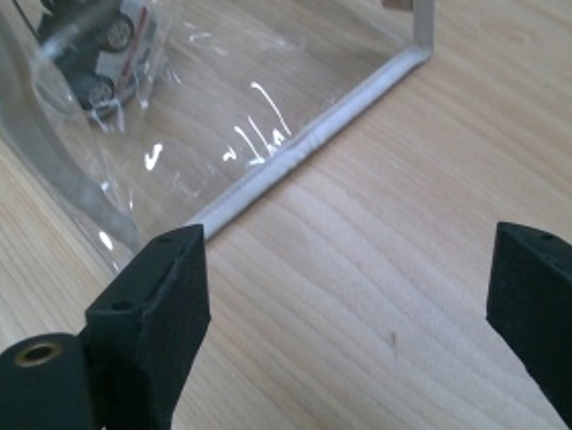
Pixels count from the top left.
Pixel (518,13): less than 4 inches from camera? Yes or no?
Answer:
no
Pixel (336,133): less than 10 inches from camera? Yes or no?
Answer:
yes
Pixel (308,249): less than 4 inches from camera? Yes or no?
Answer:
no
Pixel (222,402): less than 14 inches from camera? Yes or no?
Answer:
yes
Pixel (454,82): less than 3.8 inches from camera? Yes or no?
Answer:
no
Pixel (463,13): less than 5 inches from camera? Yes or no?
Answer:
no
